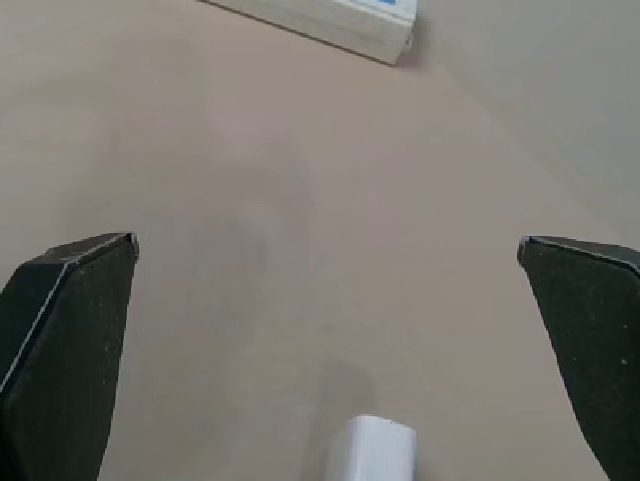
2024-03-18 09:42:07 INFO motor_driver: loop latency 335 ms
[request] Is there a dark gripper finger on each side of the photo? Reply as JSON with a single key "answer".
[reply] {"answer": "yes"}
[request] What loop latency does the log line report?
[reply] 335 ms
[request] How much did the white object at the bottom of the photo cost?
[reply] The photo doesn't show what it cost, so I can't tell.
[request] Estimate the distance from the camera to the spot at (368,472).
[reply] 20.9 cm
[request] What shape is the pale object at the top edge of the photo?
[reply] It looks like a rectangular box shape, partly cut off by the edge of the photo.
